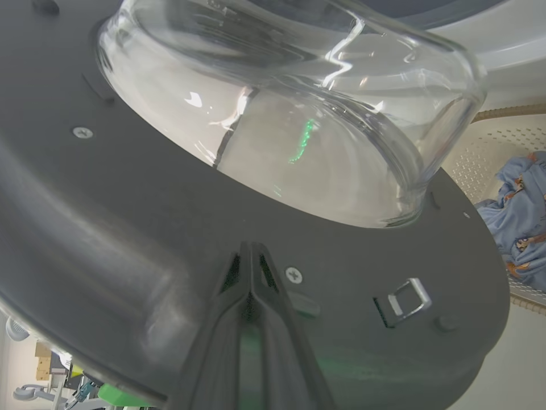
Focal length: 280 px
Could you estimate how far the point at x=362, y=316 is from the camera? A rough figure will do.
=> 14 cm
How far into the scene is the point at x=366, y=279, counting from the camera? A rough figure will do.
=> 15 cm
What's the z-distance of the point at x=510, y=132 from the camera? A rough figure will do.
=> 42 cm
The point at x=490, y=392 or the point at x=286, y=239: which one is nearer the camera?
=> the point at x=286, y=239
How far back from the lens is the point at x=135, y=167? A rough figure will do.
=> 12 cm
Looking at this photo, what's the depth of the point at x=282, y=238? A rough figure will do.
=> 14 cm
